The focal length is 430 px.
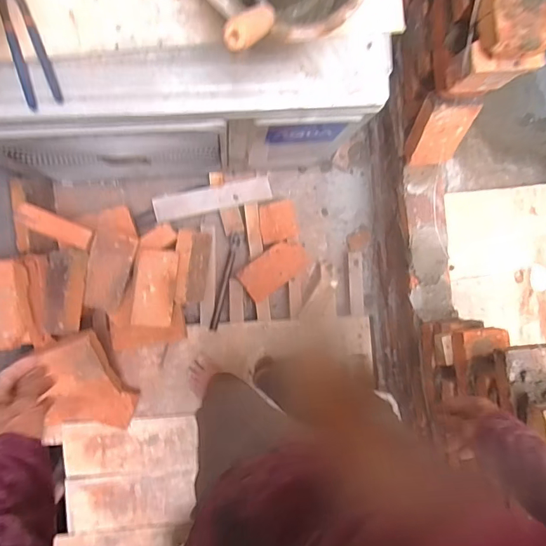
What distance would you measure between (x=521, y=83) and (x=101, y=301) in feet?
4.04

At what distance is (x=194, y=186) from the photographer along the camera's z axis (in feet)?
4.14

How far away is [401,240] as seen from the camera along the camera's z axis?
1069 mm

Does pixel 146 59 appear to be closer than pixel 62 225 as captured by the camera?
Yes

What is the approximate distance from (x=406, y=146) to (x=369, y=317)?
48.2cm

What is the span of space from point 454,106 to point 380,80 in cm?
19.9

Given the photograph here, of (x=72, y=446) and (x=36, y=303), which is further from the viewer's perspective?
(x=72, y=446)

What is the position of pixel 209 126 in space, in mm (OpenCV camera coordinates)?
(-112, -257, 761)

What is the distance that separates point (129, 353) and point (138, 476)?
0.33 m

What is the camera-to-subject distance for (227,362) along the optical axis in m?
1.19

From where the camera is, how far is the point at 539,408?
632 millimetres

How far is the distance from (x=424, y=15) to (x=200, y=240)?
2.305ft

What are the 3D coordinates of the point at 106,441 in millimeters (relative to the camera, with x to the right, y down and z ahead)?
(-441, 447, 1151)

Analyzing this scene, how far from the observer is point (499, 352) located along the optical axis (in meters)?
0.72

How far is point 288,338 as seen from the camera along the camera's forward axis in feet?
4.05

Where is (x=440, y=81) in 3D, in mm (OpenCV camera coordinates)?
(316, -360, 816)

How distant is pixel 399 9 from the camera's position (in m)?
0.72

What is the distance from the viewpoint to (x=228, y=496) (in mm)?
430

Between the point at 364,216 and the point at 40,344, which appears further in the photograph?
the point at 364,216

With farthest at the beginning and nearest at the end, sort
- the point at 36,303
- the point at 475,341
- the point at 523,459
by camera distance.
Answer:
the point at 36,303 → the point at 475,341 → the point at 523,459

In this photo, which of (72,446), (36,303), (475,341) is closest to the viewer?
(475,341)

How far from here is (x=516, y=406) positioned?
690 mm

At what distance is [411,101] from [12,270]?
0.95m
